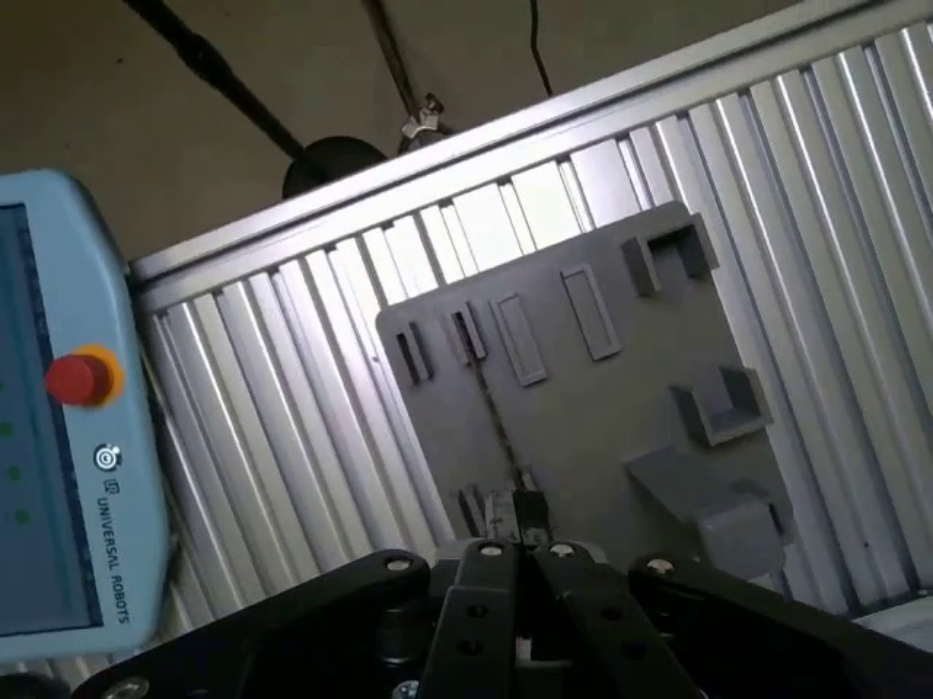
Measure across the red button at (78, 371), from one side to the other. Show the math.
Real size ≈ 2.9 cm
Edges: (75, 405), (81, 353)
Size in pixels = √((81 − 75)² + (405 − 353)²) = 52 px
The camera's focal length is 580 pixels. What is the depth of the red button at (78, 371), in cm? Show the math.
Depth = focal length × real size ÷ size in pixels = 580 × 2.9 ÷ 52 = 32.3 cm
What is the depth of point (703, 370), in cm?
35.7
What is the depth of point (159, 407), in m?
0.377
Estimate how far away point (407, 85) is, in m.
0.707
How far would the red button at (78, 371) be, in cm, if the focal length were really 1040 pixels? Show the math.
Depth = focal length × real size ÷ size in pixels = 1040 × 2.9 ÷ 52 = 58.0 cm
